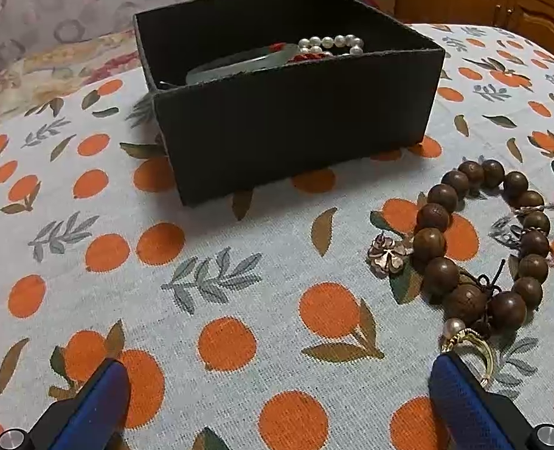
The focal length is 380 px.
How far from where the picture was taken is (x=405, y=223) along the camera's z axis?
15.3cm

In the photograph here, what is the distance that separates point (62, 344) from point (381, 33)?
0.21 meters

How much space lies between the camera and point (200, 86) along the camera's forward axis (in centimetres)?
12.1

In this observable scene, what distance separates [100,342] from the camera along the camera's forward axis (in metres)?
0.12

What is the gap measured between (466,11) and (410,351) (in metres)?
1.68

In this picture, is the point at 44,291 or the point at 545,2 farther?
the point at 545,2

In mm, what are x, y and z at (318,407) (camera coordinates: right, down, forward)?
(13, 56, 105)

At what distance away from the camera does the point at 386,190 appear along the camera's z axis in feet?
0.54

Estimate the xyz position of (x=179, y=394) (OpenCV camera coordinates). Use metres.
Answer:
(-0.032, 0.054, 0.108)

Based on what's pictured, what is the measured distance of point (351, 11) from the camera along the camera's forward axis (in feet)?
0.66

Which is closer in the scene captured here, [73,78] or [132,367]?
[132,367]

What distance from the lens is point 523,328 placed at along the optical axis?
118 millimetres

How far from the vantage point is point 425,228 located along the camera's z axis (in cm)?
13.5

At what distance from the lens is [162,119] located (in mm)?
123

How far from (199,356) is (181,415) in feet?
0.07

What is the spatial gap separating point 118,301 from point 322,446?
90mm

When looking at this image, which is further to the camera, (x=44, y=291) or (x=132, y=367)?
(x=44, y=291)
